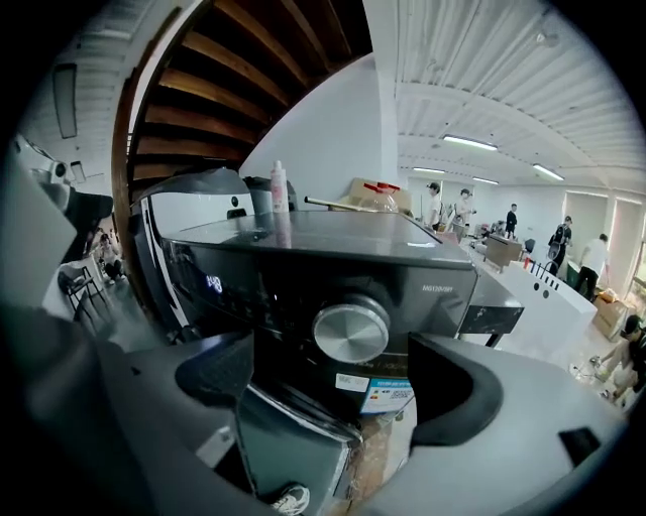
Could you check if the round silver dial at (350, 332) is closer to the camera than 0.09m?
No

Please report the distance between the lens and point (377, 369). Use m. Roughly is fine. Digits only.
0.14

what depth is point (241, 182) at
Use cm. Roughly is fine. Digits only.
73

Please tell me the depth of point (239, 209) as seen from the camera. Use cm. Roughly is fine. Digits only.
70

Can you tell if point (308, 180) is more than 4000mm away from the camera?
No

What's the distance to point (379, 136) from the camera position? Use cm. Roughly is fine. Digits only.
118

